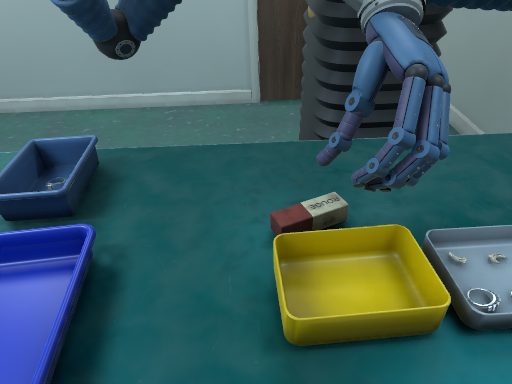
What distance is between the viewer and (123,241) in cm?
39.7

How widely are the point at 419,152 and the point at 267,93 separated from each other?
239.5 centimetres

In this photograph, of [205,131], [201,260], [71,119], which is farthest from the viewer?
[71,119]

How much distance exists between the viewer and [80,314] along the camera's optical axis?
323mm

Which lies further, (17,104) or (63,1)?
(17,104)

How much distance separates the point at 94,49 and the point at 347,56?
6.982ft

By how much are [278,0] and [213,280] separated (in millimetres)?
2290

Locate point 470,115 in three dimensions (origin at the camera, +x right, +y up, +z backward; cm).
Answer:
(122.3, 43.6, -203.1)

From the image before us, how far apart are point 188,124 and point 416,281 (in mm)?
2187

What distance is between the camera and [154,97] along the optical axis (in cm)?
258.3

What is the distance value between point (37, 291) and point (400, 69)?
391 millimetres

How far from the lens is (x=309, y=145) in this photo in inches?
21.89

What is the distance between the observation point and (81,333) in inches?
12.09

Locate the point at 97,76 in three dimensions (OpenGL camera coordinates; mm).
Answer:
(-1114, 812, -2503)

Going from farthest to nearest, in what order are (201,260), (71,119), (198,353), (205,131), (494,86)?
(71,119)
(205,131)
(494,86)
(201,260)
(198,353)

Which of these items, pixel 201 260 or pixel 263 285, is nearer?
pixel 263 285

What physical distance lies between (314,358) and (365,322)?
5.0 centimetres

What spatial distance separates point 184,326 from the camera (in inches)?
12.16

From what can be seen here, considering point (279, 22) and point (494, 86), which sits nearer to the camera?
point (494, 86)

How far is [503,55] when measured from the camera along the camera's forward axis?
5.715 ft

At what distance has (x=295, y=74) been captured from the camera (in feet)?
8.234

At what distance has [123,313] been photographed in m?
0.322

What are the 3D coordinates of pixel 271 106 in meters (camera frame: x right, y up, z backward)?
(0.111, 0.612, -2.552)
